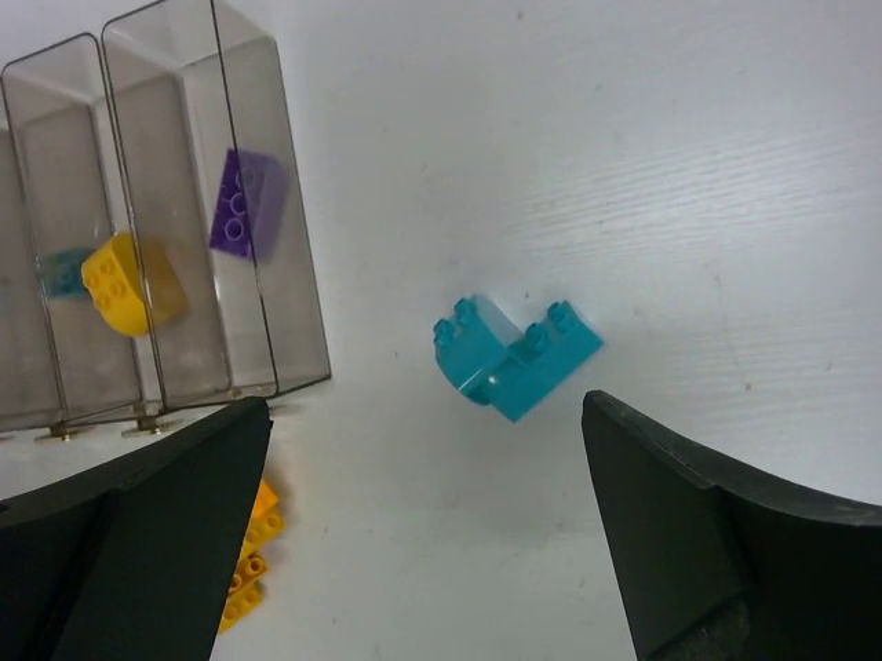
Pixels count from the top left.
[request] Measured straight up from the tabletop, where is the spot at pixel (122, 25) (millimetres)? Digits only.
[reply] 56
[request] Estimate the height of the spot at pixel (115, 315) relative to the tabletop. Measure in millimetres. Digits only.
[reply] 40
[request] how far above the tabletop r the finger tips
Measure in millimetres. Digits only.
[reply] 171
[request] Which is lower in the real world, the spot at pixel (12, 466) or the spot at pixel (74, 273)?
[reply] spot at pixel (12, 466)
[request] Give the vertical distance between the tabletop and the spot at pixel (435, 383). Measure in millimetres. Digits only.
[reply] 0
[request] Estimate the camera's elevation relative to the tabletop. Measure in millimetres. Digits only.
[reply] 311
